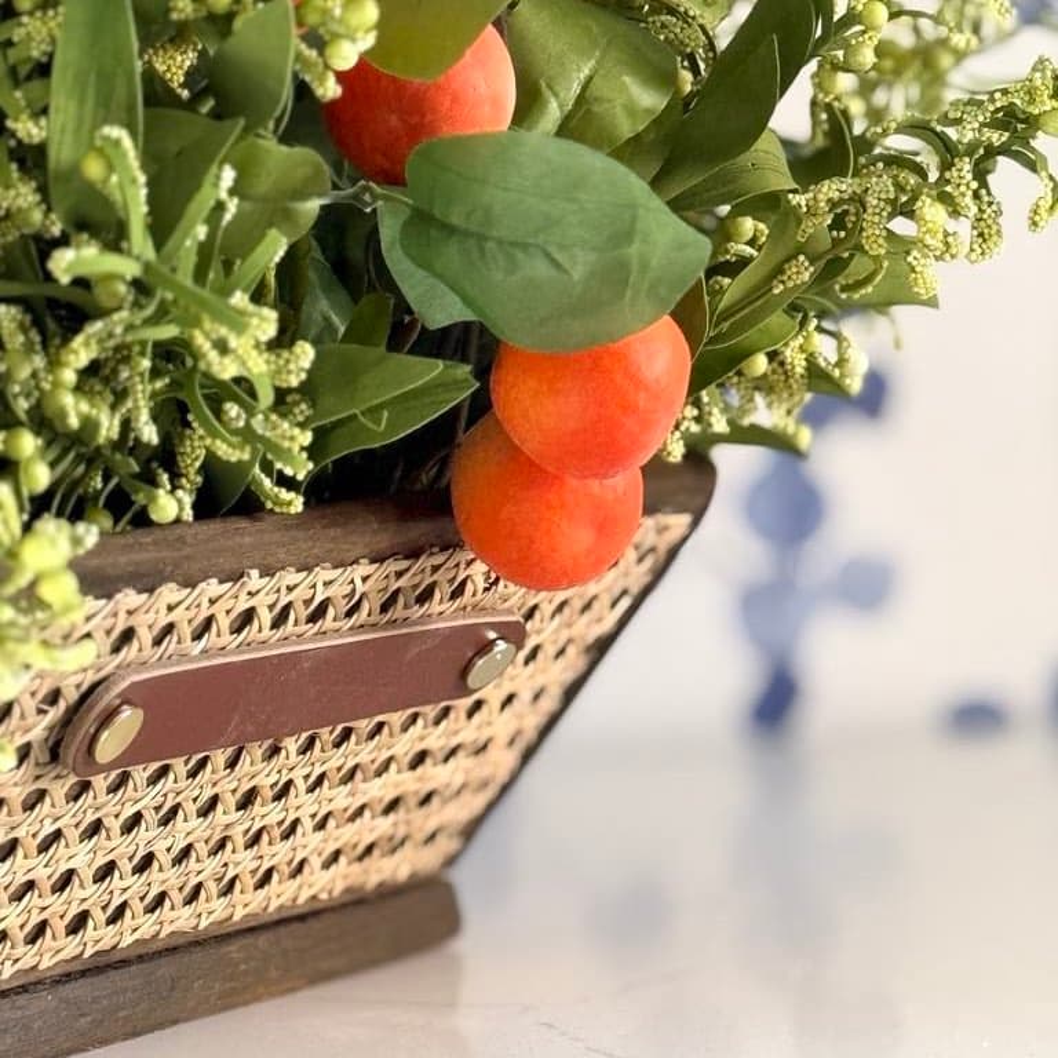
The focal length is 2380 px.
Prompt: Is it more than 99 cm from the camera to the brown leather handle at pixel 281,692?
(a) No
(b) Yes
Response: (a) No

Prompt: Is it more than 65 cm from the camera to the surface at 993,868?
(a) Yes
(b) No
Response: (a) Yes

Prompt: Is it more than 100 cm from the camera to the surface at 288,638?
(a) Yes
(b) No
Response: (b) No

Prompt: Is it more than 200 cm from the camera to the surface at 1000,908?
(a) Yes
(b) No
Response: (b) No

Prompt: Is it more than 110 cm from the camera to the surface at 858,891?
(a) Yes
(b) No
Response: (b) No

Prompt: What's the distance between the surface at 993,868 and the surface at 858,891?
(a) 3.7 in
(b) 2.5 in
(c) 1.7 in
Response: (b) 2.5 in

